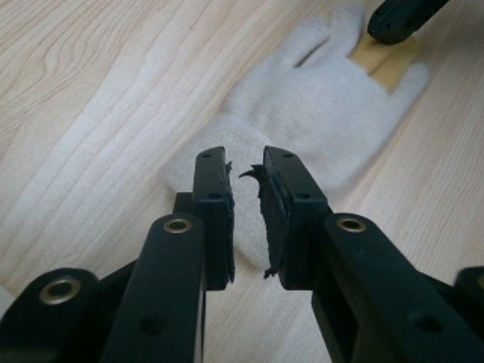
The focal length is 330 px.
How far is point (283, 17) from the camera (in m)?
0.23
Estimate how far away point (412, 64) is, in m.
0.23
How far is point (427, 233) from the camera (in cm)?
18.8
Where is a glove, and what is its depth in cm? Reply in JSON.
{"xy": [310, 114], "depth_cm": 20.2}
